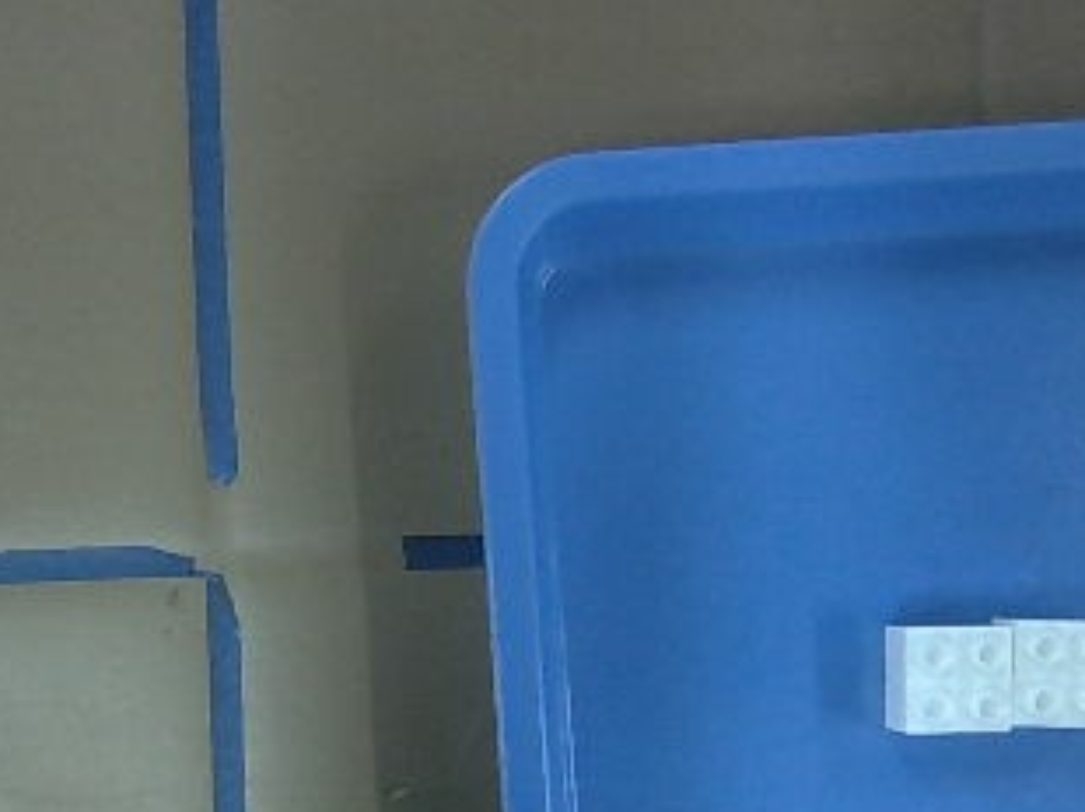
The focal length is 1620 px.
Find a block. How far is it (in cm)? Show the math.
Location: (946, 677)
Endpoints: (887, 680), (1009, 680)
Size in pixels = 1009 - 887 = 122 px
True size ~ 3.6 cm
Depth = focal length * true size / size in pixels = 1620 * 3.6 / 122 = 47.8 cm
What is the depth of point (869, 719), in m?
0.507
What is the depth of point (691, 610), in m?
0.504
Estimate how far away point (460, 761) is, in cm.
50.6
